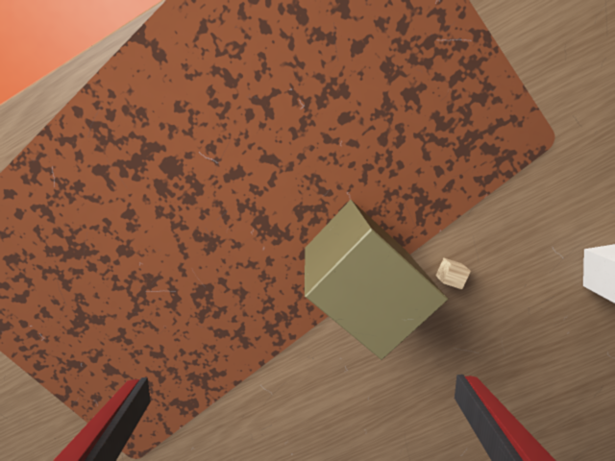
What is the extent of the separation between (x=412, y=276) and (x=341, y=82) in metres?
0.152

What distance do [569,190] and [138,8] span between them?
3.044 feet

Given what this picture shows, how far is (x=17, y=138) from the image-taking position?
0.899ft

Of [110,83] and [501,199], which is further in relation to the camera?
[501,199]

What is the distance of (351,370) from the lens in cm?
32.7

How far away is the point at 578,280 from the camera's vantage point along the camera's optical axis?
0.305 m

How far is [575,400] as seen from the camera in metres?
0.336

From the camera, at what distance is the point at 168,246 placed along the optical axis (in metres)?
0.295

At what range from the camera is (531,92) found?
0.266 metres

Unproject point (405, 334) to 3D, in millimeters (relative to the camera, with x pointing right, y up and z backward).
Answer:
(58, -61, -211)

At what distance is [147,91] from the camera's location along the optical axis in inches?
10.41

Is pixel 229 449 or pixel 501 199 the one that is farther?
pixel 229 449

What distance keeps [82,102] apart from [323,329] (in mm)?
263

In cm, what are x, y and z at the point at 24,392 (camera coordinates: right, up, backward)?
(-26.3, -15.1, -33.2)

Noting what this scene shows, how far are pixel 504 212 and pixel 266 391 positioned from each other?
26.0cm

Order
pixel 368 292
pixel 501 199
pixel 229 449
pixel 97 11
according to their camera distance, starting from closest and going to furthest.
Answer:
pixel 368 292 < pixel 501 199 < pixel 229 449 < pixel 97 11

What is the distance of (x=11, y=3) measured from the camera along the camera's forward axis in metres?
0.813

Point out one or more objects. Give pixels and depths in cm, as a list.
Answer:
- box [368,281]: 20.2 cm
- cube [453,273]: 28.5 cm
